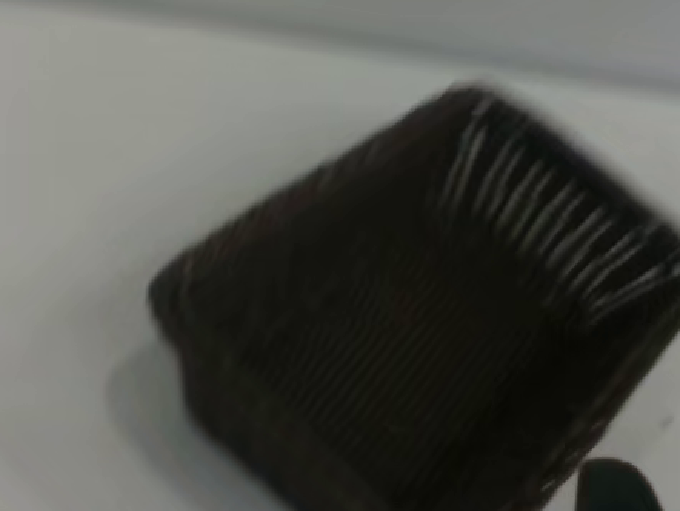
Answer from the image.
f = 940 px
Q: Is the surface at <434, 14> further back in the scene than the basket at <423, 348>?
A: Yes.
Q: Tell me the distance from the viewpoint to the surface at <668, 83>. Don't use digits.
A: Eight hundred twenty-four millimetres.
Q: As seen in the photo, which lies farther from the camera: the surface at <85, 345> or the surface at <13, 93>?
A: The surface at <13, 93>.
